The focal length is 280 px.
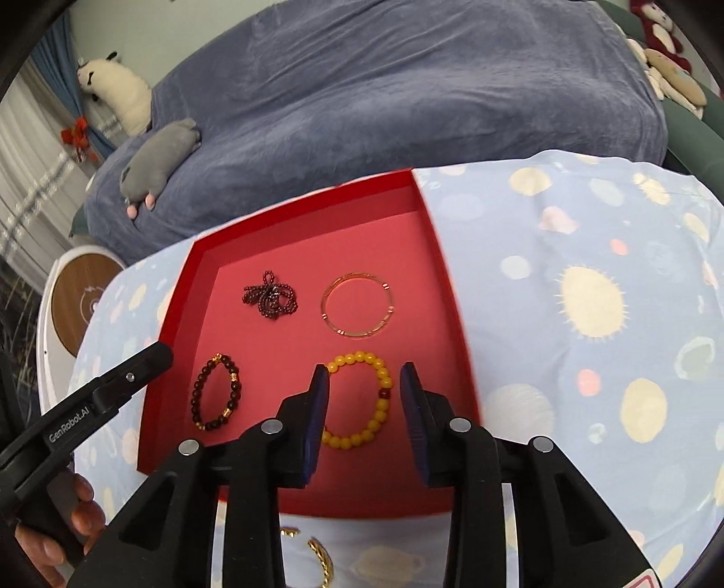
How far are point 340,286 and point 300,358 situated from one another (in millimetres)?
68

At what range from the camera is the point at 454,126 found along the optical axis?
0.561 metres

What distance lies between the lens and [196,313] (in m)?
0.252

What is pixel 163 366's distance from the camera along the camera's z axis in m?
0.140

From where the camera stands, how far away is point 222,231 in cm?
25.7

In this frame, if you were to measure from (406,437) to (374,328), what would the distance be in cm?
8.0

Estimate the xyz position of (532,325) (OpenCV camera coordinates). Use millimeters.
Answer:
(115, 14, 166)

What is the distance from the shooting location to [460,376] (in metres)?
0.159

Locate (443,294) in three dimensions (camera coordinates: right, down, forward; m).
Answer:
(0.057, -0.007, 0.195)

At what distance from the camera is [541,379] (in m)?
0.146

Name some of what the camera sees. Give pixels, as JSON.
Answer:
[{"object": "round white-and-wood side table", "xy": [77, 290]}, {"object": "yellow beaded bracelet", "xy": [362, 400]}, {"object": "thin gold bangle", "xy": [358, 310]}, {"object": "dark red bead chain", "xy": [269, 301]}, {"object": "dark beaded bracelet", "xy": [216, 394]}, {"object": "gold chain bracelet", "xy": [321, 559]}]

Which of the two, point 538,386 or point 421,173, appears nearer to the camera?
point 538,386

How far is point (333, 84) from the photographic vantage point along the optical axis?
745 mm

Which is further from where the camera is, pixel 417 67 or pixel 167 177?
pixel 167 177

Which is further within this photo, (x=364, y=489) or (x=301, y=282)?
(x=301, y=282)

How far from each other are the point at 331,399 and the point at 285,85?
1.097 meters

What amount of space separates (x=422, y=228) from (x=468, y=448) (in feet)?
0.667

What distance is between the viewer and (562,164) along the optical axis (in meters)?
0.234
